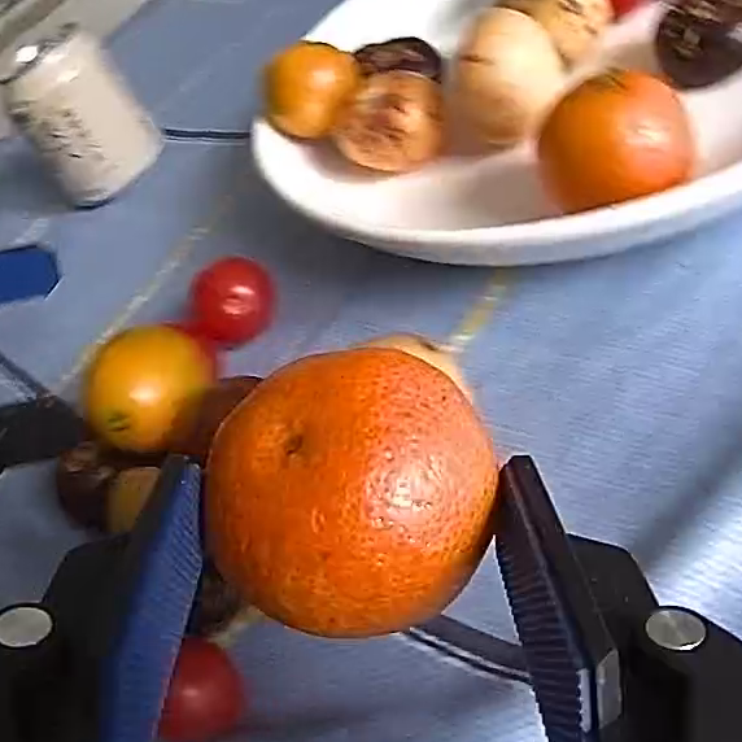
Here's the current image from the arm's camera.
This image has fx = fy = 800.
In the camera's view, which way would the white drink can at 70,101 need to slide to line up with the orange at 350,481: right or left?
a. right
b. left
a. right

If the gripper traveled in a straight line from the camera to each object, which trip would be longer, the orange at 350,481 or the white drink can at 70,101?
a. the orange
b. the white drink can
b. the white drink can

If the white drink can at 70,101 were moved halfway toward the orange at 350,481, would it then be left of the orange at 350,481 in the camera's view?
a. no
b. yes
b. yes

